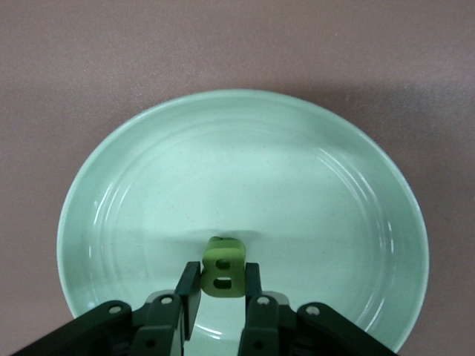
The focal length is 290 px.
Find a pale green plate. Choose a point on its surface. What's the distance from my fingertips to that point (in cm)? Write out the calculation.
Where the fingertips would meet: pixel (221, 289), depth: about 16.4 cm
Pale green plate: pixel (263, 168), depth: about 16.2 cm
Forward = object depth - fingertip depth = 16.2 - 16.4 = -0.2 cm
Right of the fingertips: about 2.3 cm
Down from the fingertips: about -6.9 cm
Total distance = sqrt(forward^2 + right^2 + down^2) = sqrt((-0.2)^2 + 2.3^2 + (-6.9)^2) = 7.3 cm
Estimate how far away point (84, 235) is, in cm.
16.4
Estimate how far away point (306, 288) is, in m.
0.180
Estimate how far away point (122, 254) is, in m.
0.178
